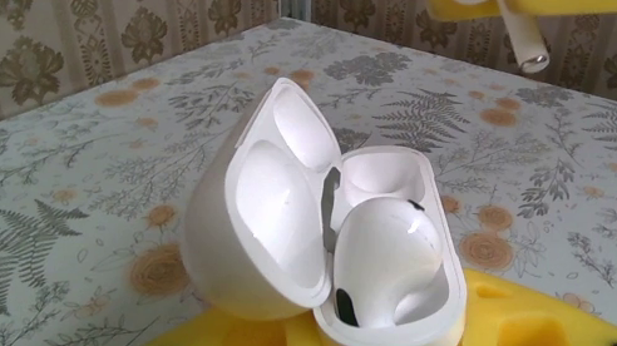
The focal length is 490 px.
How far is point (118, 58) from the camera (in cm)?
59.2
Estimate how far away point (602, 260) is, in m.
0.357
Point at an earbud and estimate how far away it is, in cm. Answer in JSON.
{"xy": [388, 253], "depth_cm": 6.3}
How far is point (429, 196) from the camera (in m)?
0.089
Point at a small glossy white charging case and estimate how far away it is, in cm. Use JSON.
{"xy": [257, 260], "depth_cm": 5.4}
